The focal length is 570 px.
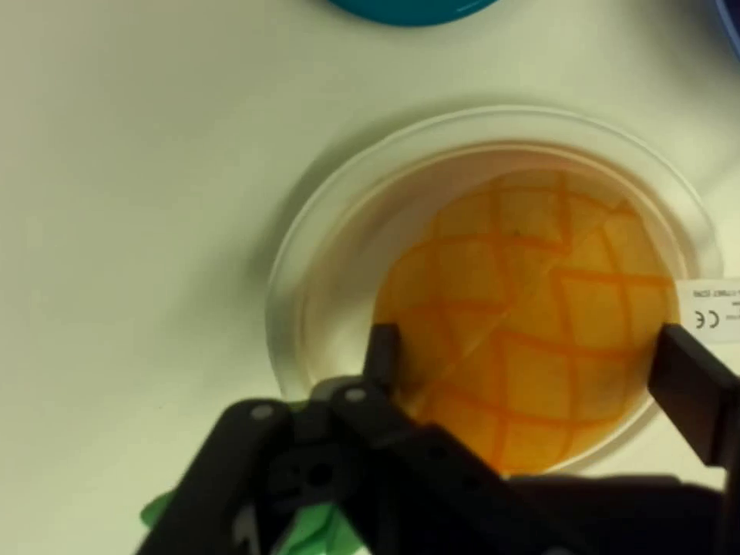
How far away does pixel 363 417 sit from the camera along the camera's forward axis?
11.2cm

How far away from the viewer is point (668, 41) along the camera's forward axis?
0.613 ft

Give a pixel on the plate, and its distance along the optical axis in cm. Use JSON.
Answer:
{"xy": [505, 124], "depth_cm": 18.7}

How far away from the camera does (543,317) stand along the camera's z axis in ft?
0.460

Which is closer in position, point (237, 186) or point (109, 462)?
point (237, 186)

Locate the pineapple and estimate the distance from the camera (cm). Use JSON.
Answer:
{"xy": [536, 293], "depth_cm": 14.1}

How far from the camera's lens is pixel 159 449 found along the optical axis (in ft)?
0.912

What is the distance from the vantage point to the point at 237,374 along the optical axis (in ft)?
0.842

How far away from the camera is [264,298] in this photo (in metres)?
0.239

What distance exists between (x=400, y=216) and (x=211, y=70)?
8.3 cm

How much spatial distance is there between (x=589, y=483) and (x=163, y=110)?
183 mm

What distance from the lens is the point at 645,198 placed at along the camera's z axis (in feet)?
0.656

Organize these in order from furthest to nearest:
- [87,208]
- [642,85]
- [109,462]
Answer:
[109,462], [87,208], [642,85]

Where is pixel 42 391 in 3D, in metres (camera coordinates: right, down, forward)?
(-0.145, 0.051, 0.265)

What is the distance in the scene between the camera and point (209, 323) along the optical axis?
245 millimetres

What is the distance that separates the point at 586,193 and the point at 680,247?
0.077 meters

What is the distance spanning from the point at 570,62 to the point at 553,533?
6.60 inches

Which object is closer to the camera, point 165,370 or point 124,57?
point 124,57

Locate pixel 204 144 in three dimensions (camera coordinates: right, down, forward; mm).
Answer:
(-59, -48, 211)
